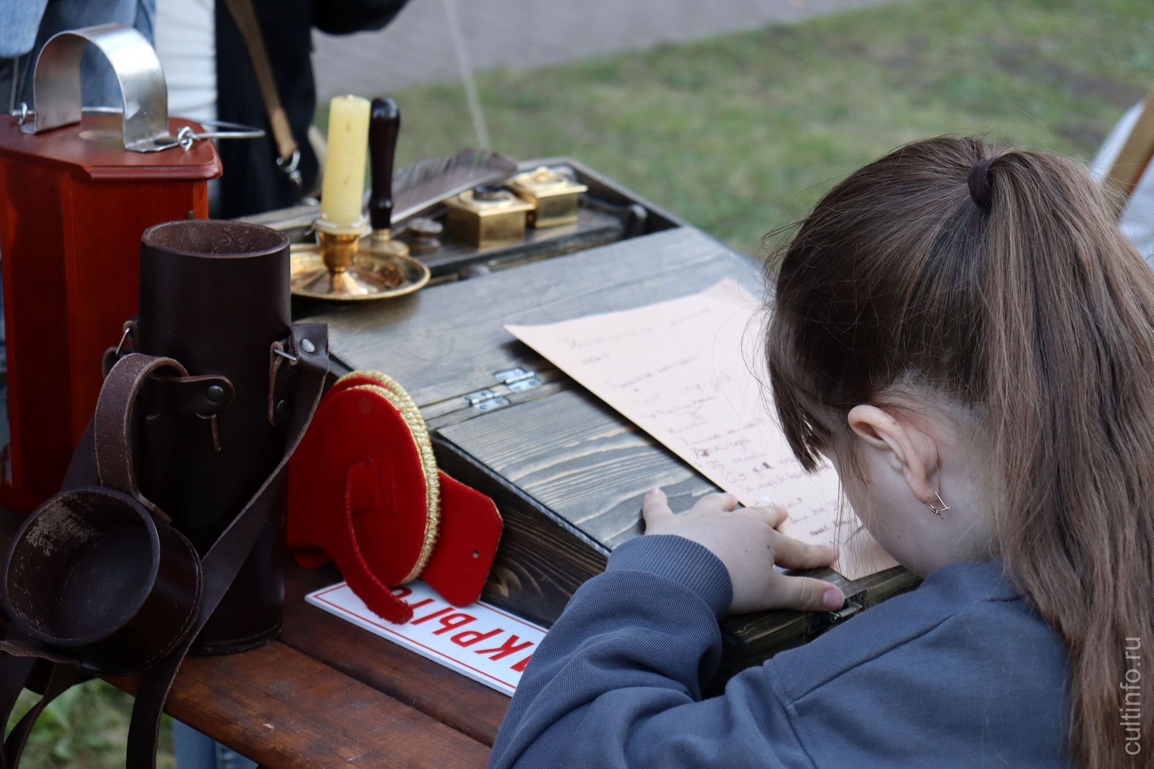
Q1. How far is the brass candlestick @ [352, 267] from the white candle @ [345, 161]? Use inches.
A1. 3.7

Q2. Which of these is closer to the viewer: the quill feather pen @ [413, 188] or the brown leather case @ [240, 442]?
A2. brown leather case

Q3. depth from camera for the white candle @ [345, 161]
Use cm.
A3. 128.0

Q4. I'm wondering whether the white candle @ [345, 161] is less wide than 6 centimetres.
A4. Yes

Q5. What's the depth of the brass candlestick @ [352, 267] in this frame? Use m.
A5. 1.337

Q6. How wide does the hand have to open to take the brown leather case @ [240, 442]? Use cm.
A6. 8.8

